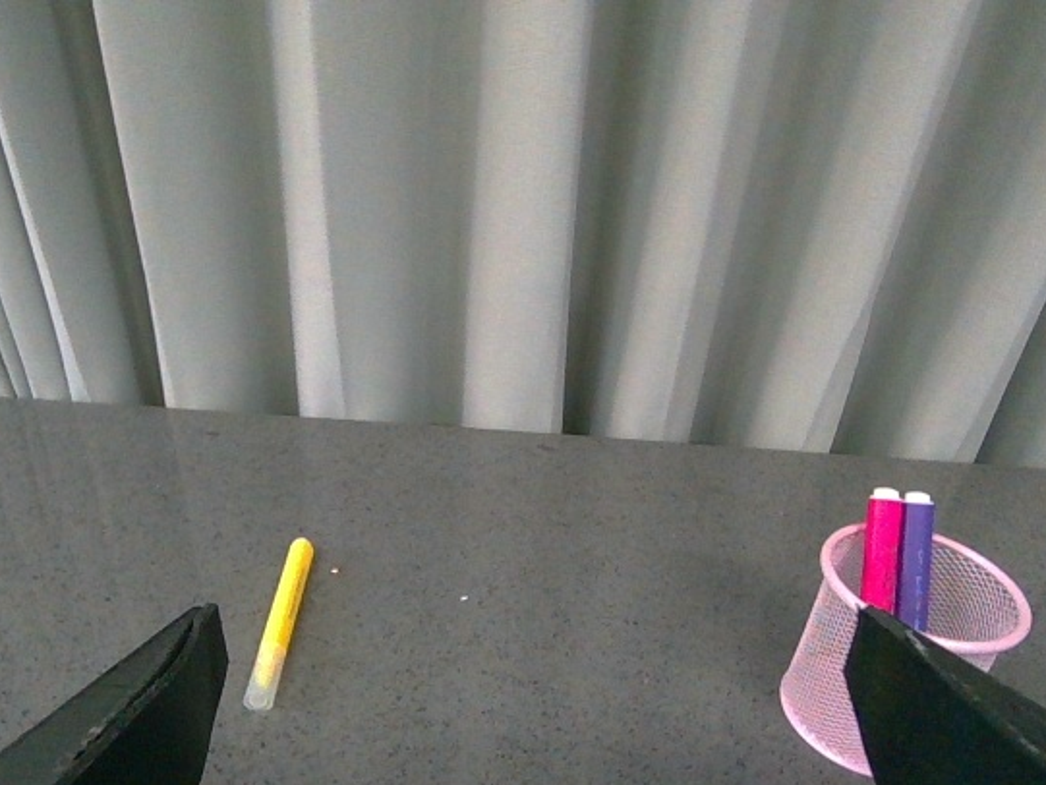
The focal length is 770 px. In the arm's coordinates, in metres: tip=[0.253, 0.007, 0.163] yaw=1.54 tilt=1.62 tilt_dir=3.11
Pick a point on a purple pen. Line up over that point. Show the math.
Purple pen: pixel (919, 511)
Where the gripper would land: below the picture
Error right in the picture ≈ 0.211 m
Error up in the picture ≈ 0.232 m
Picture right, in the arm's axes = (cos(yaw), sin(yaw)) = (cos(1.54), sin(1.54)) = (0.031, 1.000)
Picture up, in the arm's axes = (-sin(yaw), cos(yaw)) = (-1.000, 0.031)
Move = error right × picture right + error up × picture up = 0.211 × (0.031, 1.000) + 0.232 × (-1.000, 0.031) = (-0.225, 0.218) m
Goal = tip + move = (0.253, 0.007) + (-0.225, 0.218) = (0.028, 0.225) m
Distance to move = √((-0.225)² + 0.218²) = 0.313 m
Lined up before the move (within 0.02 m)? 0.313 ≥ 0.02, so no
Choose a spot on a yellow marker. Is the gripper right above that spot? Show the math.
Yellow marker: pixel (267, 671)
Where the gripper would land: below the picture
Error right in the picture ≈ -0.105 m
Error up in the picture ≈ 0.242 m
Picture right, in the arm's axes = (cos(yaw), sin(yaw)) = (cos(1.54), sin(1.54)) = (0.031, 1.000)
Picture up, in the arm's axes = (-sin(yaw), cos(yaw)) = (-1.000, 0.031)
Move = error right × picture right + error up × picture up = -0.105 × (0.031, 1.000) + 0.242 × (-1.000, 0.031) = (-0.245, -0.097) m
Goal = tip + move = (0.253, 0.007) + (-0.245, -0.097) = (0.008, -0.090) m
Distance to move = √((-0.245)² + (-0.097)²) = 0.264 m
Lined up (within 0.02 m)? 0.264 ≥ 0.02, so no
